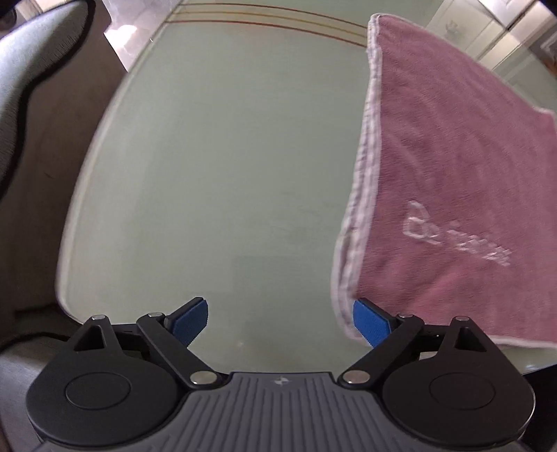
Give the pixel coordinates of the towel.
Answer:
(452, 181)

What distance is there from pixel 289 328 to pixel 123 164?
17.2cm

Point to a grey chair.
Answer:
[31, 80]

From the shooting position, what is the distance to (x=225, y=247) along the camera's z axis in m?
0.17

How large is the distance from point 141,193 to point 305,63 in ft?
0.56

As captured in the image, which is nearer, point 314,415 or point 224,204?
point 314,415

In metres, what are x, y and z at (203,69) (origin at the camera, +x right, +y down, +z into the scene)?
(-0.065, -0.143, 0.179)

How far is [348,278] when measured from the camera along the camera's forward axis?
0.17m

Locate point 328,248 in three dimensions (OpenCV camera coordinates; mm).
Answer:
(32, 6, 170)

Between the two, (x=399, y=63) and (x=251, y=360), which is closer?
(x=251, y=360)

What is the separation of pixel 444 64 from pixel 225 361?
0.35 metres

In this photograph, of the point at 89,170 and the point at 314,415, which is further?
the point at 89,170

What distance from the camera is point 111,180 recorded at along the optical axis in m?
0.17

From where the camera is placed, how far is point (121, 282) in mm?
160

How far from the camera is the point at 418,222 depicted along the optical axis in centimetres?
17.3

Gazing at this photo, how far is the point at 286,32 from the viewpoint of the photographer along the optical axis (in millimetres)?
188

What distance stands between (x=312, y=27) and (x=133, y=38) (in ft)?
0.64

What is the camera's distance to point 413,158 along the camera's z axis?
6.99 inches

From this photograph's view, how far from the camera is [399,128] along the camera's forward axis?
180 millimetres
